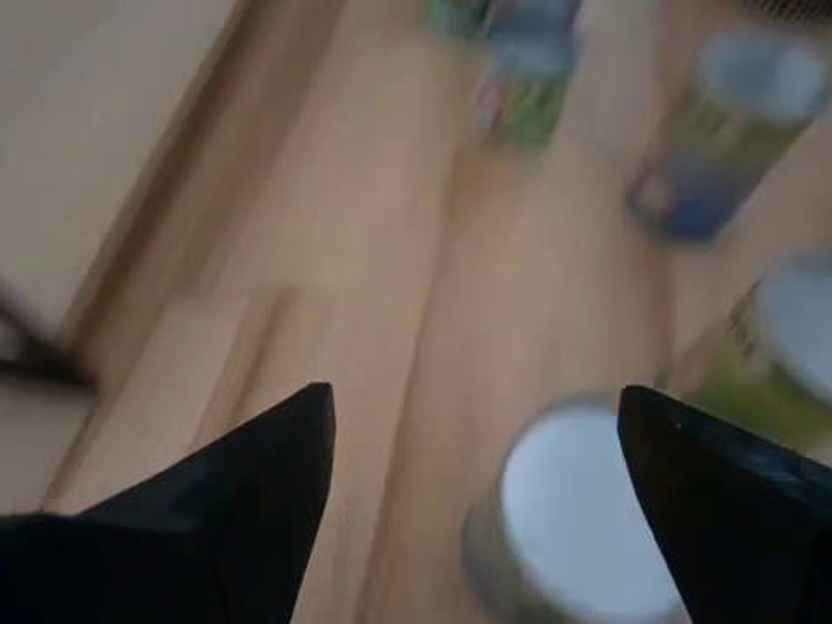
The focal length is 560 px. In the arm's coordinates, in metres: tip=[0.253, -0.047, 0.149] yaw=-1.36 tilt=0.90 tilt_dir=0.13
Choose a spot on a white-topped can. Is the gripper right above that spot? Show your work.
White-topped can: pixel (581, 519)
Going straight down, the gripper lands at: (423, 551)
Error right in the picture ≈ 0.041 m
Error up in the picture ≈ -0.005 m (measured parallel to the ground, though from here the point appears above the landing spot)
Picture right, in the arm's axes = (cos(yaw), sin(yaw)) = (cos(-1.36), sin(-1.36)) = (0.209, -0.978)
Picture up, in the arm's axes = (-sin(yaw), cos(yaw)) = (0.978, 0.209)
Move = error right · picture right + error up · picture up = 0.041 · (0.209, -0.978) + (-0.005) · (0.978, 0.209) = (0.004, -0.041) m
Goal = tip + move = (0.253, -0.047) + (0.004, -0.041) = (0.257, -0.088) m
Distance to move = √(0.004² + (-0.041)²) = 0.041 m
Lined up (within 0.02 m)? 0.041 ≥ 0.02, so no
